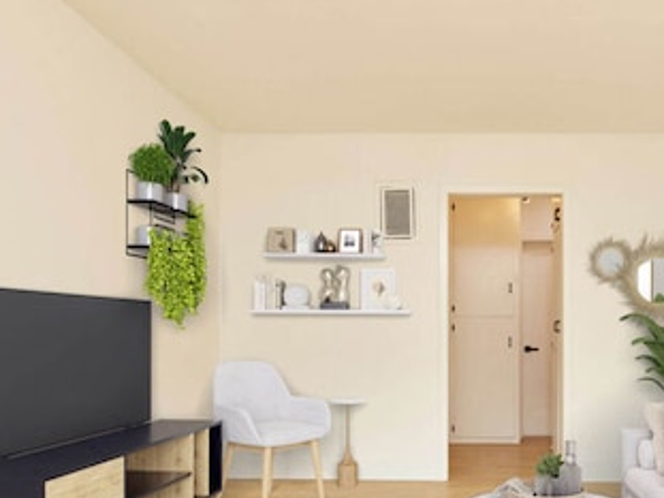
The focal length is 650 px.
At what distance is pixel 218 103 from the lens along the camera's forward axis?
4.65 m

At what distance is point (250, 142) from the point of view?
17.3ft

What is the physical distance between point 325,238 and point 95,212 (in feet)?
5.74

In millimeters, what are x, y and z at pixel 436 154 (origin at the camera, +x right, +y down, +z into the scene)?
(820, -708, 4938)

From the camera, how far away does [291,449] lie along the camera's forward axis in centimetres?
490

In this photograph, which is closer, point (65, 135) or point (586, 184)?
point (65, 135)

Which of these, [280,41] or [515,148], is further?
[515,148]

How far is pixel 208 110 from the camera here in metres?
4.82

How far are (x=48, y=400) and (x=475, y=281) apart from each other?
421cm

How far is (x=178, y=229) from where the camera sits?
446 cm

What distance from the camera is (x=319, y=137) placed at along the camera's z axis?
5.15 m

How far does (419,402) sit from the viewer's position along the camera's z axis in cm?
479

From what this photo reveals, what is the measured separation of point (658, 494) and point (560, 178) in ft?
8.82

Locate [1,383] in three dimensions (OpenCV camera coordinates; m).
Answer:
(-1.27, 0.55, 2.84)

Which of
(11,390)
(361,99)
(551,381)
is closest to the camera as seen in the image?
(11,390)

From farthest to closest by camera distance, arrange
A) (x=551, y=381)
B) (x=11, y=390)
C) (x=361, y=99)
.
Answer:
1. (x=551, y=381)
2. (x=361, y=99)
3. (x=11, y=390)

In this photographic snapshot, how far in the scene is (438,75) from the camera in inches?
151

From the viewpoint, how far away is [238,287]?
5.15 metres

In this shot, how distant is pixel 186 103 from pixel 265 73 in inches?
34.4

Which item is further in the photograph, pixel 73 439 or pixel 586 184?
pixel 586 184

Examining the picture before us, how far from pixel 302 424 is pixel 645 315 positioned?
261 centimetres

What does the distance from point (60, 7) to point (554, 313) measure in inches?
186

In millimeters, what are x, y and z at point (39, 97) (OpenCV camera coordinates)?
(-1264, -661, 3301)
